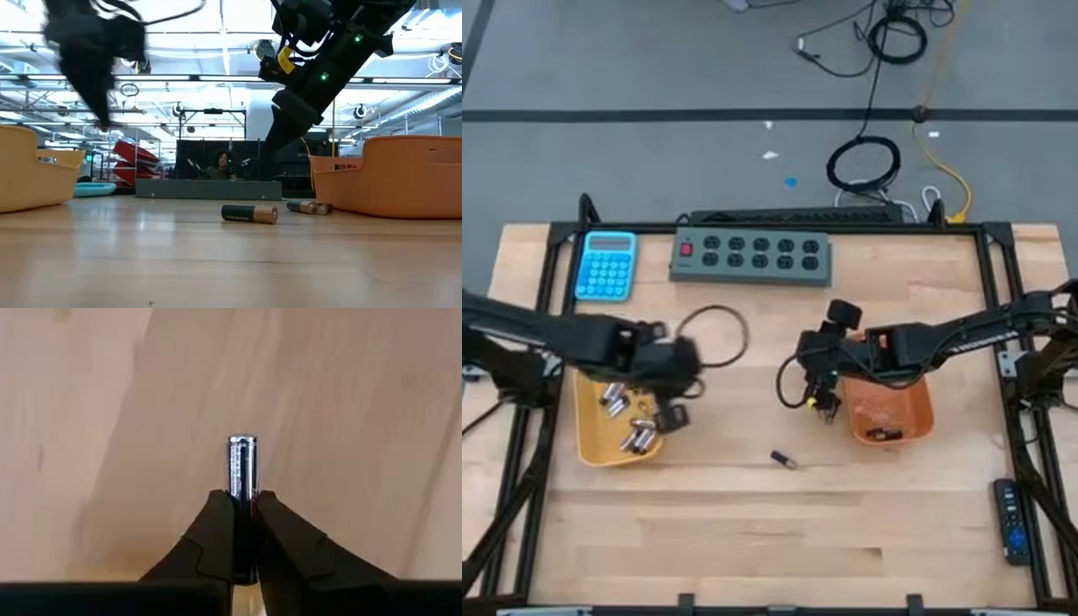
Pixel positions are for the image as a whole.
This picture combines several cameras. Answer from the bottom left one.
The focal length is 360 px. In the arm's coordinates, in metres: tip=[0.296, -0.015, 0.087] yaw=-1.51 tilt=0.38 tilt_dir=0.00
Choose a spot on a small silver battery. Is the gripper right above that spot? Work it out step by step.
Small silver battery: at (240, 469)
Going straight down, the gripper lands at: (225, 489)
Gap right in the image ≈ -0.002 m
Gap up in the image ≈ 0.014 m
Image right, in the arm's axes = (cos(yaw), sin(yaw)) = (cos(-1.51), sin(-1.51)) = (0.061, -0.998)
Image up, in the arm's axes = (-sin(yaw), cos(yaw)) = (0.998, 0.061)
Move = gap right * image right + gap up * image up = -0.002 * (0.061, -0.998) + 0.014 * (0.998, 0.061) = (0.014, 0.003) m
New position = tip + move = (0.296, -0.015) + (0.014, 0.003) = (0.310, -0.012) m
Length of the move = sqrt(0.014^2 + 0.003^2) = 0.014 m
Lined up (within 0.02 m)? 0.014 < 0.02, so yes
